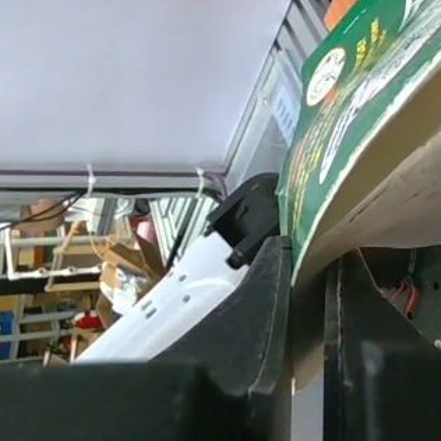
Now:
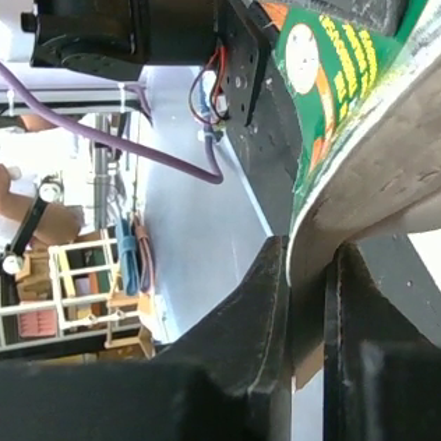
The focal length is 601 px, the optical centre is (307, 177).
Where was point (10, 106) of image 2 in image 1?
[88, 190]
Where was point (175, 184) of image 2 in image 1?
hidden
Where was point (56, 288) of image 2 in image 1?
hidden
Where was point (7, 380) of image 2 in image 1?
on the gripper
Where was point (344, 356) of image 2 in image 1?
on the gripper
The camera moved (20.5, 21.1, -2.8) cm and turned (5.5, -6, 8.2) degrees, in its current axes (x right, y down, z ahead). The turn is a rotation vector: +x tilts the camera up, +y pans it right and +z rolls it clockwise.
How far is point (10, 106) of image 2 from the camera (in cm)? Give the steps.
Same point in image 1: (88, 190)
Lens distortion: small
With the camera's turn undone = (88, 190) rotated by (-5.5, 6, -8.2) degrees = (163, 273)
Parallax in y = 273 - 106 = 167 px
Pixels from centre = 273 - 177 = 96 px
Depth = (focal length × move down - pixels from centre × move ahead) / parallax = (601 × 21.1 - 96 × (-2.8)) / 167 = (12681.1 - (-268.8)) / 167 = 12949.9 / 167 = 77.5 cm
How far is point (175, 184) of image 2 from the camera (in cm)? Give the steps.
Same point in image 1: hidden, so can't triangulate
Depth by eye ≈ 70.7 cm
